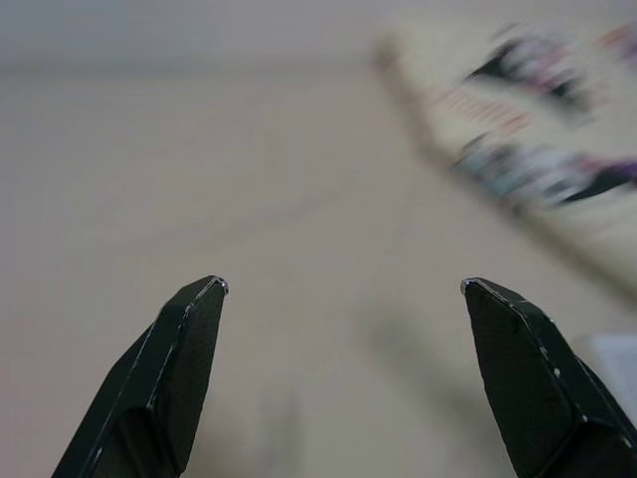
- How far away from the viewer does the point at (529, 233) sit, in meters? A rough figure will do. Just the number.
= 0.54
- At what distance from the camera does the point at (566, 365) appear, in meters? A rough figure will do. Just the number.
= 0.07
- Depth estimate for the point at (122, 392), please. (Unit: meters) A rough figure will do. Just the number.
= 0.07
